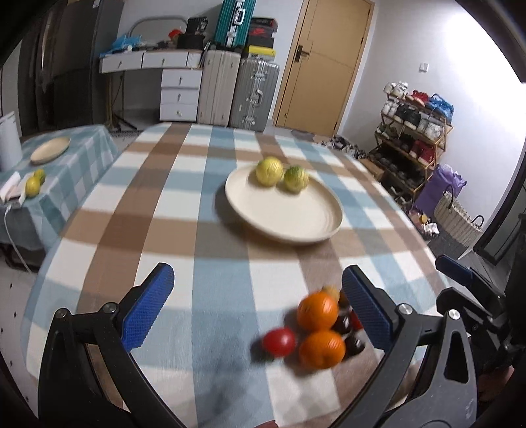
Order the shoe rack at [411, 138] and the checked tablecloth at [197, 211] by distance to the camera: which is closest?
The checked tablecloth

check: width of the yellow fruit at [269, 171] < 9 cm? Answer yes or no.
Yes

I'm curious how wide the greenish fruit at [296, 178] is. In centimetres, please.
4.7 cm

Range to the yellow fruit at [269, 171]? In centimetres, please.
35.5 cm

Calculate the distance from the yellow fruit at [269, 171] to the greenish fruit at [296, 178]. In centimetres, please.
5.2 cm

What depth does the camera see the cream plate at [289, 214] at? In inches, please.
12.9 in

